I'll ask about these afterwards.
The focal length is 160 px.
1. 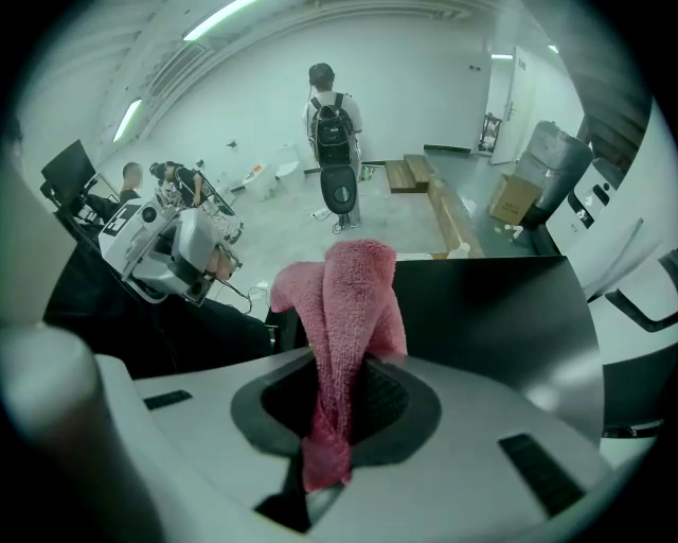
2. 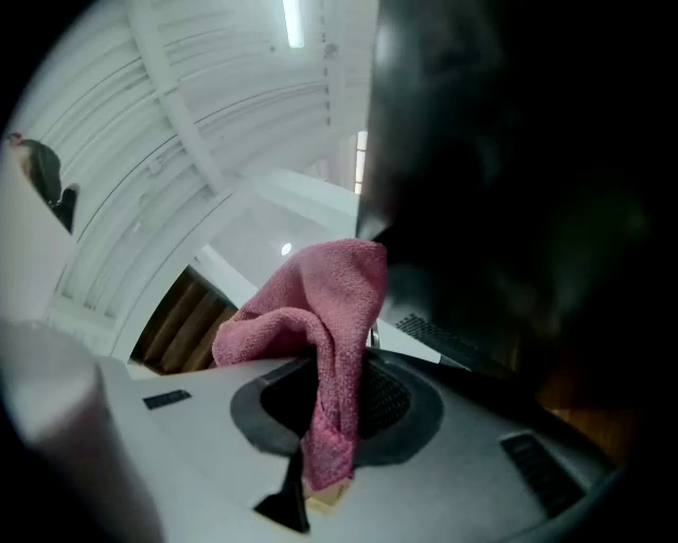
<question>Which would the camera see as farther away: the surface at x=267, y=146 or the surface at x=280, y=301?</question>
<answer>The surface at x=267, y=146.</answer>
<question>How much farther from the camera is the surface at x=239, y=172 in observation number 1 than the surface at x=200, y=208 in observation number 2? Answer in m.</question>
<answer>1.84 metres.</answer>
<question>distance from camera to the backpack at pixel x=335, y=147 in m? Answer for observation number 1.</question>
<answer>1.04 metres.</answer>
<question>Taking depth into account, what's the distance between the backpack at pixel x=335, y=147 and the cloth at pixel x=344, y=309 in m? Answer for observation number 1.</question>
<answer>1.33 metres.</answer>
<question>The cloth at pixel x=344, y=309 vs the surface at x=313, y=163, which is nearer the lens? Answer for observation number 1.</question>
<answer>The cloth at pixel x=344, y=309.</answer>
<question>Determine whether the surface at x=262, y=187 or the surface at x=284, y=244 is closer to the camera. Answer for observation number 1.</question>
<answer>The surface at x=284, y=244.</answer>
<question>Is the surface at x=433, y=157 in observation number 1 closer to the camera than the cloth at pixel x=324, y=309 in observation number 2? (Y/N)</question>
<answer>N.</answer>
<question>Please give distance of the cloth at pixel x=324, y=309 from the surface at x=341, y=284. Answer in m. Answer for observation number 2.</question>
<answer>0.02 metres.</answer>
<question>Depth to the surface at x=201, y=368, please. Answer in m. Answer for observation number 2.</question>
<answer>1.47 metres.</answer>
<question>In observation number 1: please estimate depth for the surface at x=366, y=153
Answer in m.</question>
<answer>2.59 metres.</answer>
